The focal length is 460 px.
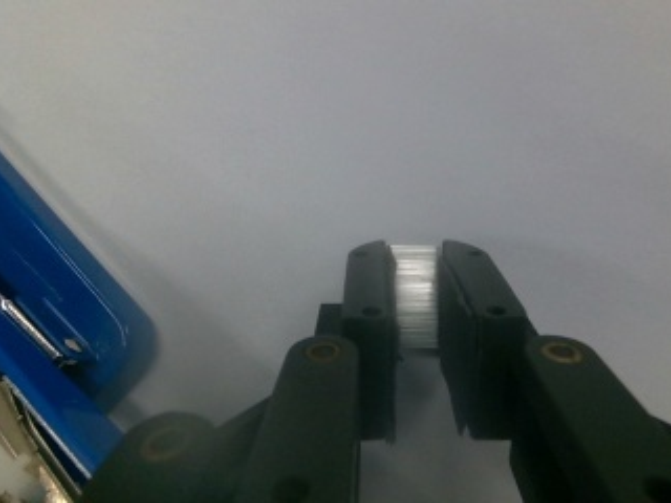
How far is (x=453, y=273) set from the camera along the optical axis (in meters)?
0.082

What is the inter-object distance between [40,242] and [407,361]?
9.3cm

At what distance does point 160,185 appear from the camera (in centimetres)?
12.9

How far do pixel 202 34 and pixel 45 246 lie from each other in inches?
2.89

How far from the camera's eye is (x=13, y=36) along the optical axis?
147mm

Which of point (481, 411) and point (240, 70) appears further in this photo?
point (240, 70)

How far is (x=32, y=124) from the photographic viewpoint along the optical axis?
0.140 metres

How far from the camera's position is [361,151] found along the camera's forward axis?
122mm

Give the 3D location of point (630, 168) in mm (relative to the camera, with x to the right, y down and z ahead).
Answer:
(75, -21, 110)

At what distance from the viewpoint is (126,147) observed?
0.133 metres

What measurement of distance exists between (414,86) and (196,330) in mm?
87

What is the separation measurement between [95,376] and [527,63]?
0.440 feet

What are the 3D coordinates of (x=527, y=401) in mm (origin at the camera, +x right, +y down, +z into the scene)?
(27, 21, 62)

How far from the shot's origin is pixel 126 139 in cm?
13.4

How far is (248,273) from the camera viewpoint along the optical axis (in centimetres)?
12.0

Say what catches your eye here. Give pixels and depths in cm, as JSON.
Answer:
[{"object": "stapler", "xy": [22, 315], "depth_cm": 10.4}]

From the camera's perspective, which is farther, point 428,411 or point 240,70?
point 240,70

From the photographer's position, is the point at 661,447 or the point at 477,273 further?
the point at 477,273
